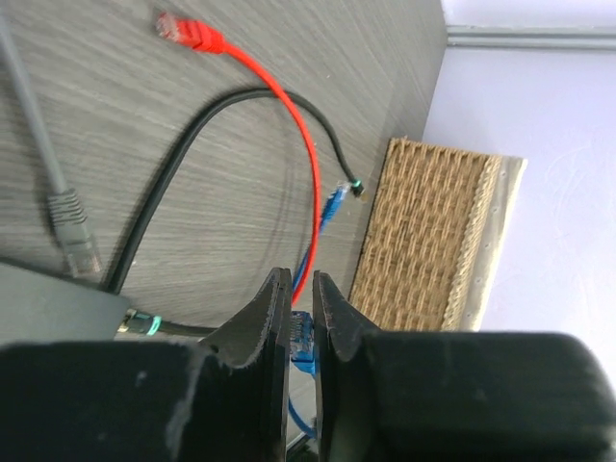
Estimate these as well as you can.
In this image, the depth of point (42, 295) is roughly 0.15 m.
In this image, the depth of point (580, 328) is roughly 0.64 m.
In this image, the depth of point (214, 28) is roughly 0.22 m.
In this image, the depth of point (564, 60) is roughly 0.68 m.
